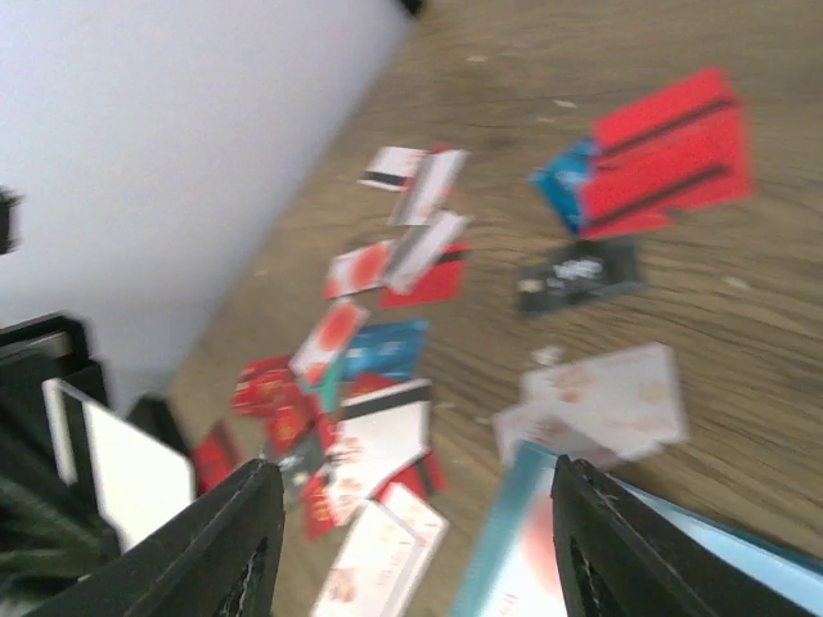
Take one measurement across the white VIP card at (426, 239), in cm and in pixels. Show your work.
Real span ≈ 8.8 cm
Edge pixels: (388, 285), (450, 212)
Span in pixels = √((450 − 388)² + (285 − 212)²) = 96 px
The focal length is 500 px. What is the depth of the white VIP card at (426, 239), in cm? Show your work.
Depth = focal length × real span / span in pixels = 500 × 8.8 / 96 = 45.8 cm
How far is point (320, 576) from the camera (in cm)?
35.1
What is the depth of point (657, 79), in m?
0.37
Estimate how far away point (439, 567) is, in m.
0.30
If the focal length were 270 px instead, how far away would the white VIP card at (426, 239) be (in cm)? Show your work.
Depth = focal length × real span / span in pixels = 270 × 8.8 / 96 = 24.8 cm
